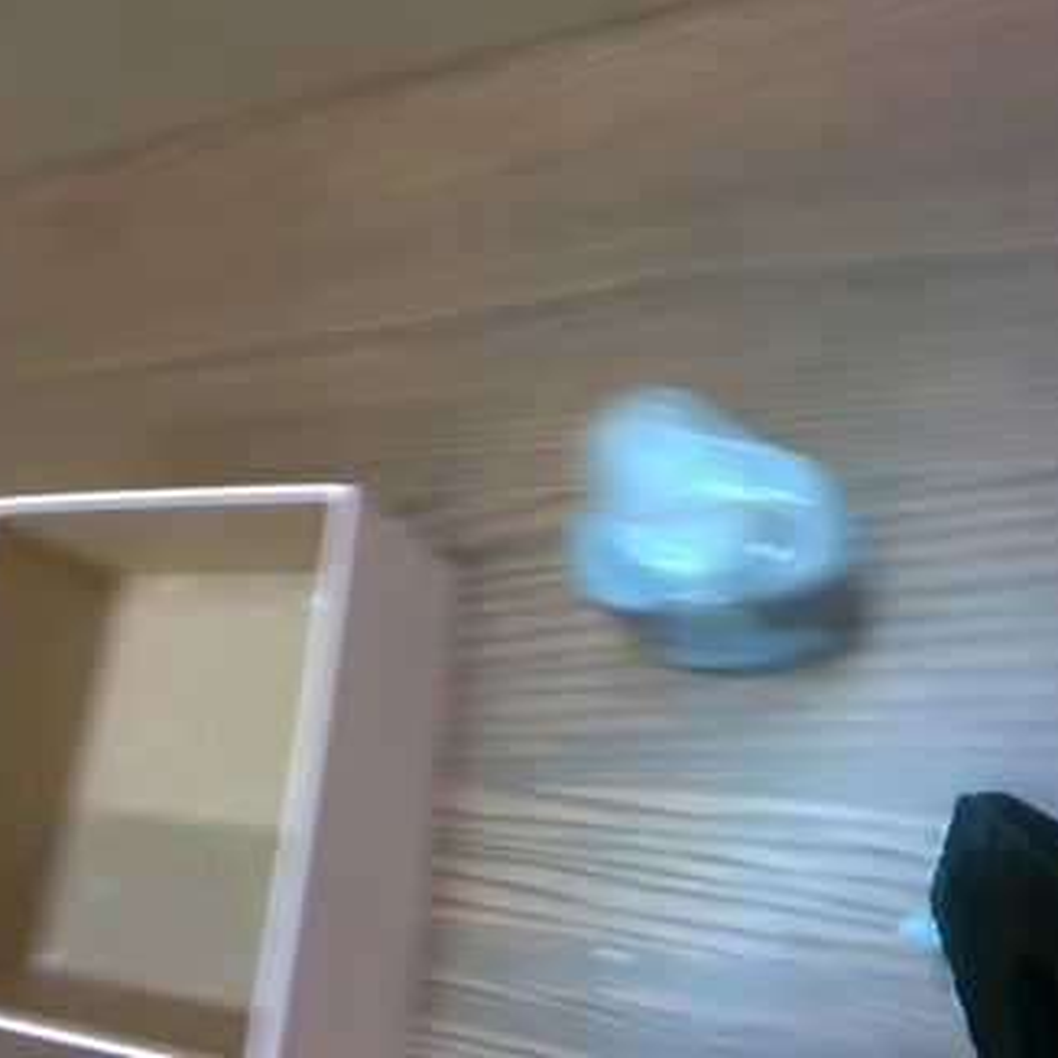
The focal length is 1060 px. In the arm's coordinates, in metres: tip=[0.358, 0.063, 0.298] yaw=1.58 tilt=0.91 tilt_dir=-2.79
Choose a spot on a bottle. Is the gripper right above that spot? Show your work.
Bottle: pixel (709, 533)
Going straight down, the gripper lands at: (787, 915)
Error right in the image ≈ 0.003 m
Error up in the image ≈ 0.099 m
Image right, in the arm's axes = (cos(yaw), sin(yaw)) = (cos(1.58), sin(1.58)) = (-0.009, 1.000)
Image up, in the arm's axes = (-sin(yaw), cos(yaw)) = (-1.000, -0.009)
Move = error right × image right + error up × image up = 0.003 × (-0.009, 1.000) + 0.099 × (-1.000, -0.009) = (-0.099, 0.002) m
Goal = tip + move = (0.358, 0.063) + (-0.099, 0.002) = (0.259, 0.065) m
Distance to move = √((-0.099)² + 0.002²) = 0.099 m
Lined up (within 0.02 m)? 0.099 ≥ 0.02, so no
